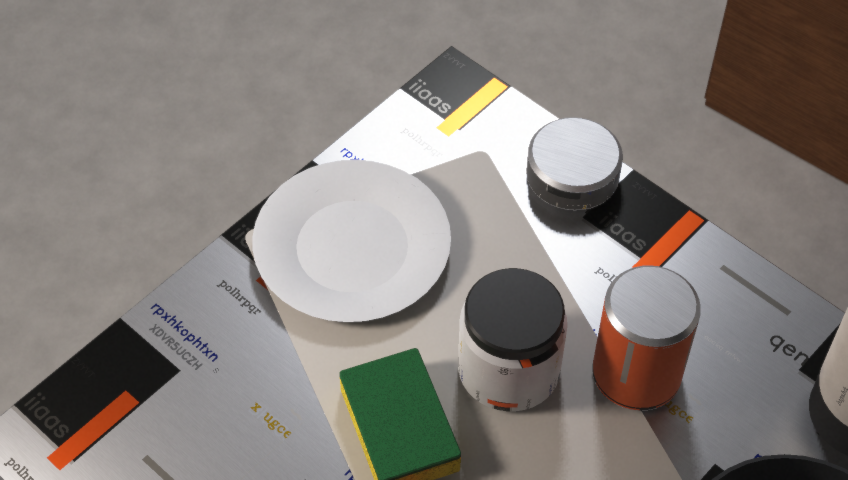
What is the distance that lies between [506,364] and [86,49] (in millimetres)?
1687

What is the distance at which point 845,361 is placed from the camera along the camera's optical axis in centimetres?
112.8

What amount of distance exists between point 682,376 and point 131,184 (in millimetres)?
1456

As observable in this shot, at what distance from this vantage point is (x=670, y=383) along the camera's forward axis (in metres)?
1.19

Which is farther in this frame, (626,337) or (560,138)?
(560,138)

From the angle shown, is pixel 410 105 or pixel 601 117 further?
pixel 601 117

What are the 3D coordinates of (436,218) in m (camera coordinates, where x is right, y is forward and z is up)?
(0.011, 1.317, 0.019)

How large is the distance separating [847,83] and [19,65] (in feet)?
4.60

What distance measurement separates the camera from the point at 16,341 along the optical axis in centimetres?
230.5

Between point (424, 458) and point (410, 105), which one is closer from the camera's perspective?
point (424, 458)

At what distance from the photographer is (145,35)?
8.759 feet

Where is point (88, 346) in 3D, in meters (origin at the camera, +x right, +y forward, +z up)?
(-0.282, 1.258, -0.089)

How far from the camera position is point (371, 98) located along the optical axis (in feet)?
8.48

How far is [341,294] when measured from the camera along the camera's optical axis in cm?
128.1

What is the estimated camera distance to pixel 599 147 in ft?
4.39

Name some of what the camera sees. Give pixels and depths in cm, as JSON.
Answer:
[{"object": "jar", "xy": [511, 339], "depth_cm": 115.2}, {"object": "can", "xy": [645, 337], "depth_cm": 113.5}]

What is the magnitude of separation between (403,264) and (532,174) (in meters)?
0.14

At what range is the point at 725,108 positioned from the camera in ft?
8.36
